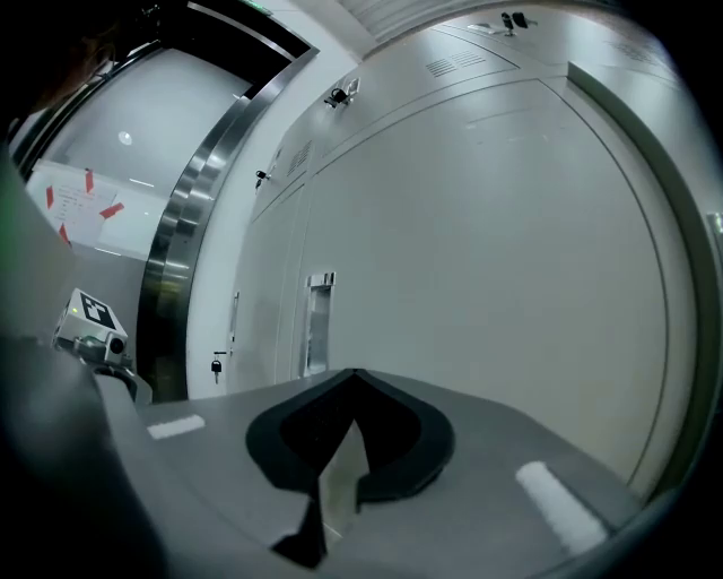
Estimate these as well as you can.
**Of pixel (x=459, y=215) and pixel (x=366, y=348), which sits deeper in the scene?**
Pixel (x=366, y=348).

**Quick check: how far is pixel (x=366, y=348) from pixel (x=280, y=327)?**
121 mm.

**checking depth order, pixel (x=464, y=354) or pixel (x=280, y=327) nearer the camera?**
Pixel (x=464, y=354).

**Checking: how far is pixel (x=307, y=383) from my camera right now?**
142 mm.

**Roughly how far is pixel (x=459, y=215) from pixel (x=307, y=383) in the actual scene?**
177 mm.

**i need the depth for pixel (x=308, y=215)**
189 mm.

**What's the z-distance of pixel (x=236, y=218) from the camera?**
411 mm.

